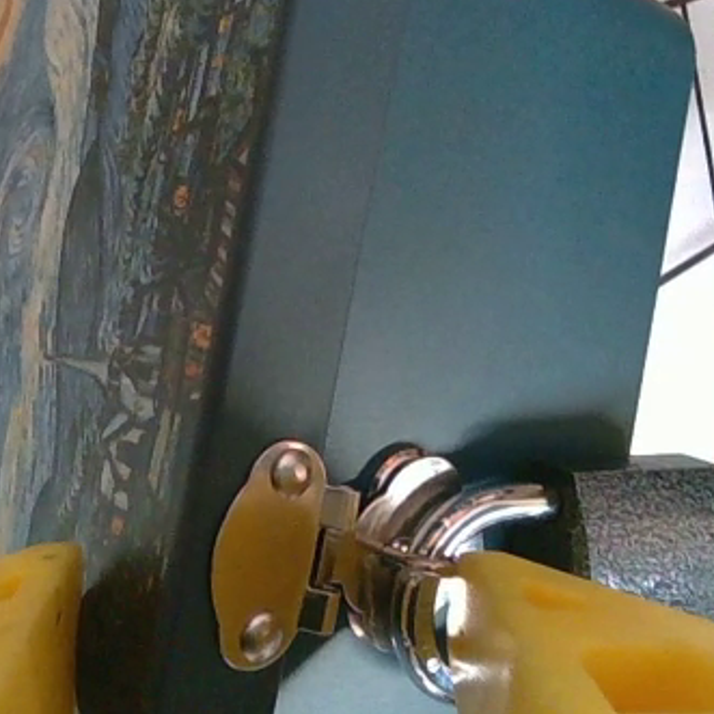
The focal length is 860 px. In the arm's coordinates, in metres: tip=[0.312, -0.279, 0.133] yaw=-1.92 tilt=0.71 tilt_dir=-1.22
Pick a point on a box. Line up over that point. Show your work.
Box: pixel (113, 193)
Spot straight below the gripper: (272, 594)
Error right in the image ≈ -0.006 m
Error up in the image ≈ 0.046 m
Image right, in the arm's axes = (cos(yaw), sin(yaw)) = (cos(-1.92), sin(-1.92)) = (-0.342, -0.940)
Image up, in the arm's axes = (-sin(yaw), cos(yaw)) = (0.940, -0.342)
Move = error right × image right + error up × image up = -0.006 × (-0.342, -0.940) + 0.046 × (0.940, -0.342) = (0.045, -0.010) m
Goal = tip + move = (0.312, -0.279) + (0.045, -0.010) = (0.357, -0.289) m
Length of the move = √(0.045² + (-0.010)²) = 0.046 m
Lined up before the move (within 0.02 m)? 0.046 ≥ 0.02, so no
